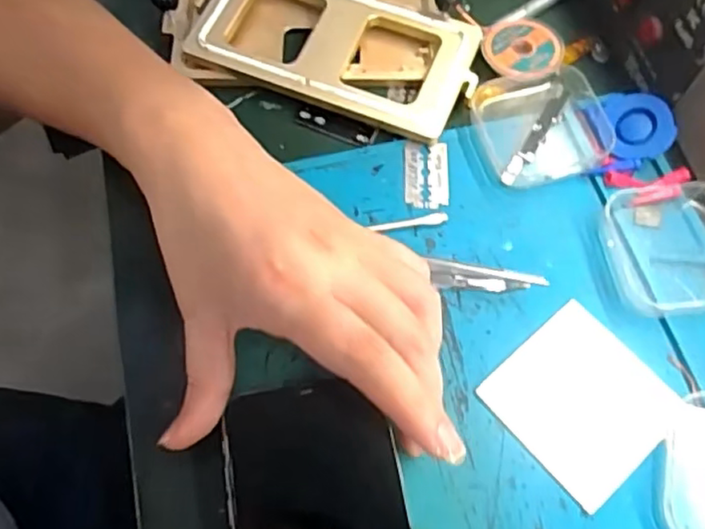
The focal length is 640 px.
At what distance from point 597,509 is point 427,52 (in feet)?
0.838

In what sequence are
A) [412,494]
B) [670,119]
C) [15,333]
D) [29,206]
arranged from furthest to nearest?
[29,206], [15,333], [670,119], [412,494]

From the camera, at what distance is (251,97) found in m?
0.366

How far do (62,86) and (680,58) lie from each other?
297 millimetres

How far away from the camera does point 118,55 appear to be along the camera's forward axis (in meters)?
0.305

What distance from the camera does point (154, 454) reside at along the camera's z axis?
281 mm

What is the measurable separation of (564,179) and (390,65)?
11.9 centimetres

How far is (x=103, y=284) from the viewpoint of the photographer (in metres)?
1.170

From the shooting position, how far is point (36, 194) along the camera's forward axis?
1.241m

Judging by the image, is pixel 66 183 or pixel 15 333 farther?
pixel 66 183

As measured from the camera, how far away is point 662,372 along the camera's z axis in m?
0.292

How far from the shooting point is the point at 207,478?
0.275m

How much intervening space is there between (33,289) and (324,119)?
3.232 ft

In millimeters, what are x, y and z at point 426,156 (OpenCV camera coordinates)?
(40, -58, 343)

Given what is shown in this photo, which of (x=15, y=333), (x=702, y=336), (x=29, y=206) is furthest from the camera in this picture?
(x=29, y=206)

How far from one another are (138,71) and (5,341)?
0.968 m

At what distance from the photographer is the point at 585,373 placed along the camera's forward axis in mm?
291

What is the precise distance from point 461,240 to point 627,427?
4.51 inches

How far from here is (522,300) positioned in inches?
12.16

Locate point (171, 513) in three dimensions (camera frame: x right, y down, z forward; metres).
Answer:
(-0.076, 0.105, 0.269)

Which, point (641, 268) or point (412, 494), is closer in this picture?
point (412, 494)

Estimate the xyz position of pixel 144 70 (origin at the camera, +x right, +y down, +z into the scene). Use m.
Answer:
(-0.098, -0.091, 0.303)

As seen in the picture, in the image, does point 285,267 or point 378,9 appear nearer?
point 285,267
